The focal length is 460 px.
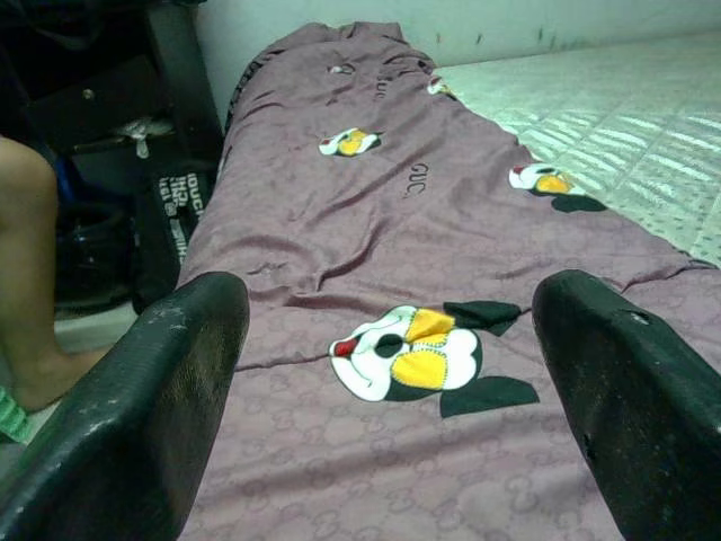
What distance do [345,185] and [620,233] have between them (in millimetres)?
314

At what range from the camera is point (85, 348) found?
1.02 m

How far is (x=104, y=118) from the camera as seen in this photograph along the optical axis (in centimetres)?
96.4

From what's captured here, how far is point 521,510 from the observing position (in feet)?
0.66

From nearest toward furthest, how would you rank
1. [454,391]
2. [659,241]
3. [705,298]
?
1. [454,391]
2. [705,298]
3. [659,241]

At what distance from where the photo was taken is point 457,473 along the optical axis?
219 millimetres

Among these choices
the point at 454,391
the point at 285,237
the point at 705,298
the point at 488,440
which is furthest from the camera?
the point at 285,237

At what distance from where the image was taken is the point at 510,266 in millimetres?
371

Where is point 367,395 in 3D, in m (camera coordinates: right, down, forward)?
(0.002, 0.076, 0.279)

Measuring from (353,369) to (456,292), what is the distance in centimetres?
10.7

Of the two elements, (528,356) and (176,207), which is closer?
(528,356)

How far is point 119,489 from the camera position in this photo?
56 millimetres

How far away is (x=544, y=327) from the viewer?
96 millimetres

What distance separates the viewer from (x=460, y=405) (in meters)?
0.26

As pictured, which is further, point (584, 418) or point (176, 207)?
point (176, 207)

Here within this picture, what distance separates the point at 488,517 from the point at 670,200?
445mm

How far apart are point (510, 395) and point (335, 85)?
0.89 metres

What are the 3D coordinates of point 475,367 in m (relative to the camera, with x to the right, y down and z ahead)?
(0.070, 0.061, 0.285)

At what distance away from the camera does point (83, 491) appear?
52 mm

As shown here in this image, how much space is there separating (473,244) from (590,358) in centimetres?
34.1

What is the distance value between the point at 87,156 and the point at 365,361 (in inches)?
38.93

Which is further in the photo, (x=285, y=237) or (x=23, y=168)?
(x=23, y=168)

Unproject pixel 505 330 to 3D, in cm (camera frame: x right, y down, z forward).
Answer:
(9.6, 4.1, 31.1)
